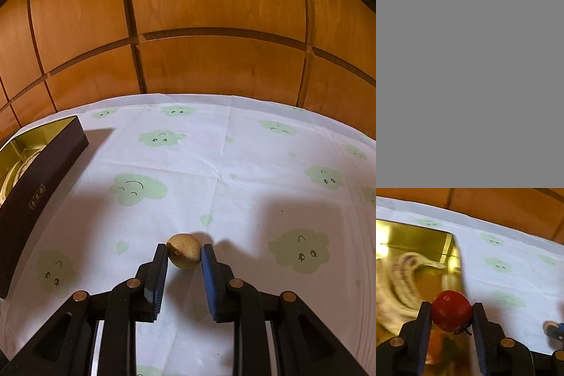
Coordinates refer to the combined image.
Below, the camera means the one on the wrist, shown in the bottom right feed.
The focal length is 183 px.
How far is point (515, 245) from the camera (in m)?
0.476
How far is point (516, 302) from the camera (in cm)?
32.0
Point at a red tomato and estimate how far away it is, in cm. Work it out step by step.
Location: (451, 309)
Opposite edges: (430, 309), (472, 314)
Size in the image = sqrt((472 - 430)^2 + (314 - 309)^2) = 42 px
True size ≈ 2.6 cm
Depth = focal length * true size / size in the image = 183 * 2.6 / 42 = 11.3 cm
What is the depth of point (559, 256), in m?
0.517
